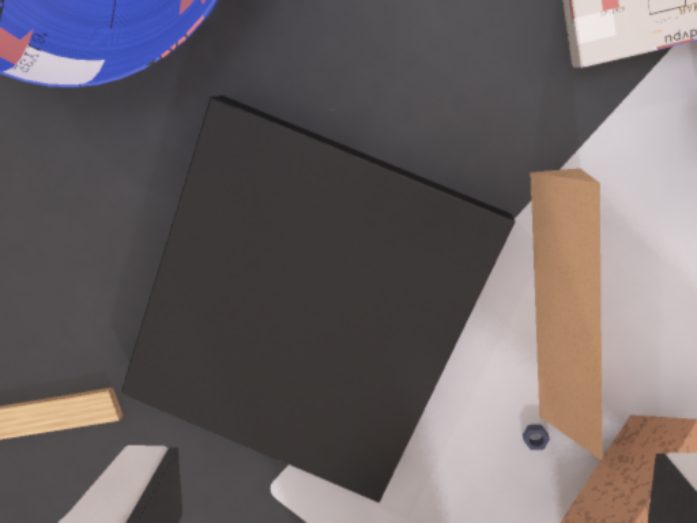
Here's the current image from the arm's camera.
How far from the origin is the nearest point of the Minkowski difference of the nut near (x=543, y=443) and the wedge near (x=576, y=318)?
5 millimeters

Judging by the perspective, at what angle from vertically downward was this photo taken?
18°

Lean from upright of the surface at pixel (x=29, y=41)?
37°

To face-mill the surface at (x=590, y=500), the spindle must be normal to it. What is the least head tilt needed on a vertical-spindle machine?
90°

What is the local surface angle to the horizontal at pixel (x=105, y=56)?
53°

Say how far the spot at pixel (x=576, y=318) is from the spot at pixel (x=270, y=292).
160 millimeters

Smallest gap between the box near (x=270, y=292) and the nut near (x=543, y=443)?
61 millimeters

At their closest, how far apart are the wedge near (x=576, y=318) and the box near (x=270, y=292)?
10 millimeters

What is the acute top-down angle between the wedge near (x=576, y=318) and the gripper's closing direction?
84°

